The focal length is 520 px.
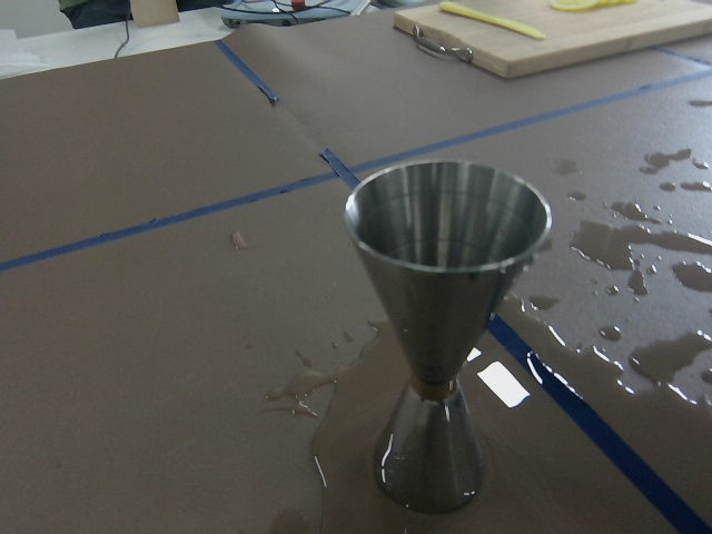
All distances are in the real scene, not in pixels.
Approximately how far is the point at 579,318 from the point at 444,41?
0.427 m

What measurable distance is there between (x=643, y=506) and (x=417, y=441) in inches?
3.33

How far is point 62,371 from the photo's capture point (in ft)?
0.797

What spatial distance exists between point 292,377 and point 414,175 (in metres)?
0.127

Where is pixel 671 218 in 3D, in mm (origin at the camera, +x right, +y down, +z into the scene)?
(189, -31, 309)

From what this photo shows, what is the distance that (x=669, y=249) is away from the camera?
287 mm

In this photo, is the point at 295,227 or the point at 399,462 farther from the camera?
the point at 295,227

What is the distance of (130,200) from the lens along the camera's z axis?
360mm

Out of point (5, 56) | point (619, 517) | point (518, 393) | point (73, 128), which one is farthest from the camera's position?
point (5, 56)

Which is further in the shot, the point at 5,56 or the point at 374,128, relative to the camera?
the point at 5,56

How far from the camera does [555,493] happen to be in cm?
18.5

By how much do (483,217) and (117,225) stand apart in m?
0.275

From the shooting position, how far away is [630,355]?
23.1 centimetres

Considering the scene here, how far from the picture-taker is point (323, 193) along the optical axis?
0.354 meters

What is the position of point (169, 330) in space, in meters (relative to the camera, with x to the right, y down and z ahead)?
(-0.094, 0.031, 0.260)

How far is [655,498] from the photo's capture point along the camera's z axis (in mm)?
181

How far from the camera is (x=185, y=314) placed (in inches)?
10.57

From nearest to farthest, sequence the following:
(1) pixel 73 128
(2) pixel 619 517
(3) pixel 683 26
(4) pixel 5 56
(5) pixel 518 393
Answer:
1. (2) pixel 619 517
2. (5) pixel 518 393
3. (1) pixel 73 128
4. (3) pixel 683 26
5. (4) pixel 5 56

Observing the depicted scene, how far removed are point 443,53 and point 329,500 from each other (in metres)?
0.498

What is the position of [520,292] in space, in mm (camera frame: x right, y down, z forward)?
(84, 11, 267)

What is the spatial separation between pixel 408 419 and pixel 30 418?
6.58 inches

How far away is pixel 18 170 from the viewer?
1.331 feet

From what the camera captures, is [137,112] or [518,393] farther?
[137,112]
